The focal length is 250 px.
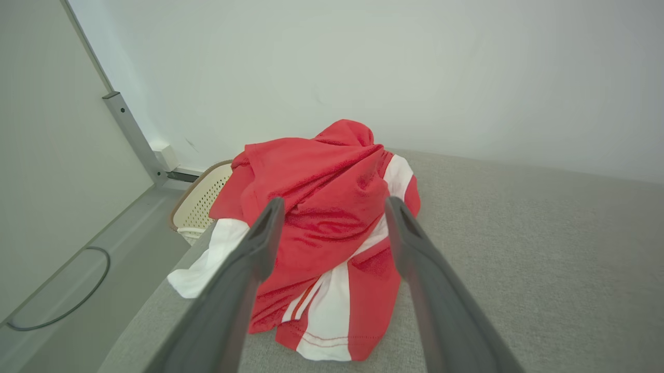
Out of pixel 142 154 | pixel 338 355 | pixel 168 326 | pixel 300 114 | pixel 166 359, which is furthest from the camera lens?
pixel 142 154

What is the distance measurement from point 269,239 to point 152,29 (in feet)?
2.62

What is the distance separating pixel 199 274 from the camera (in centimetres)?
23.9

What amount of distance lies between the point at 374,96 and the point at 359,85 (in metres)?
0.04

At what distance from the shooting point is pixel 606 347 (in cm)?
18.7

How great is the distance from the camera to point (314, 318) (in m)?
0.21

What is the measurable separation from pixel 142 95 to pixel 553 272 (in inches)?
39.80

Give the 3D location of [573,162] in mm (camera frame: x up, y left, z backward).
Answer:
(79, -522, -521)

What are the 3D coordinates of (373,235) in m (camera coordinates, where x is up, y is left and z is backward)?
(-0.039, -0.042, -0.263)

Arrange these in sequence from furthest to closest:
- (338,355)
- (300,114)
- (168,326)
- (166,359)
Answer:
(300,114) > (168,326) > (338,355) > (166,359)

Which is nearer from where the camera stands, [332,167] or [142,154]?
[332,167]

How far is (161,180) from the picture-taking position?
0.93 metres

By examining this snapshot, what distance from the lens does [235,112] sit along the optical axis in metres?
0.68

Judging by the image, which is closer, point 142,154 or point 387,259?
point 387,259

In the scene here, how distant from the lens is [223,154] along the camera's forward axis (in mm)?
794

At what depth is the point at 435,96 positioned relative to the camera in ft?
1.71

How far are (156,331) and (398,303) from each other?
224 mm

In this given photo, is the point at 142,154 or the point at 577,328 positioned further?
the point at 142,154

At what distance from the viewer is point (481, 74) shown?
475 millimetres

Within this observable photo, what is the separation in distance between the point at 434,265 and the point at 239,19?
0.66 meters

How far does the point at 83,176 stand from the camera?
0.64 meters

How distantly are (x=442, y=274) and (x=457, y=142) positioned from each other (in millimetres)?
579

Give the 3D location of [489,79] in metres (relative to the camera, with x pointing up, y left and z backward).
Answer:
(0.233, -0.304, -0.477)
